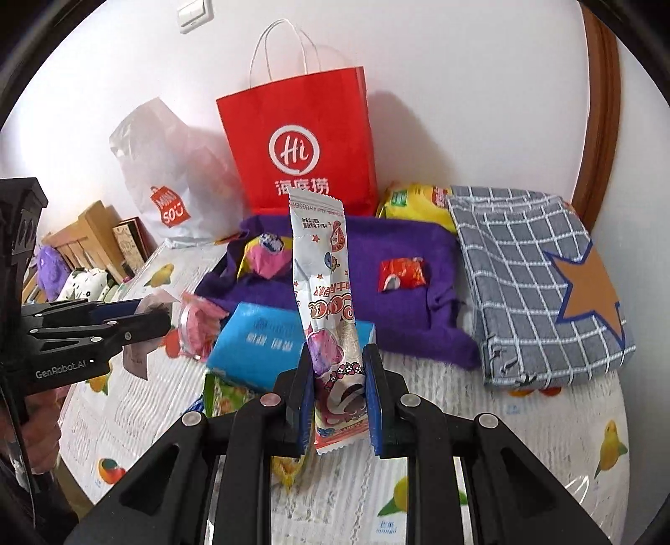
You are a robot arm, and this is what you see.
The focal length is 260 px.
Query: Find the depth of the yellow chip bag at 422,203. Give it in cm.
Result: Roughly 40.1cm.
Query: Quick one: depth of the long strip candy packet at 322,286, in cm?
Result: Roughly 9.7cm.
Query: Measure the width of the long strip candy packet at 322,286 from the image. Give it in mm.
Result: Roughly 21mm.
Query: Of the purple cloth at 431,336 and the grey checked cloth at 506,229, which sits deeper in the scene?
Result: The grey checked cloth.
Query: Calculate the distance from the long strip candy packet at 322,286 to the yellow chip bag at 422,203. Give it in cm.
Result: Roughly 36.3cm.
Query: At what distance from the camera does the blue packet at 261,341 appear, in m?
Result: Roughly 0.232m.
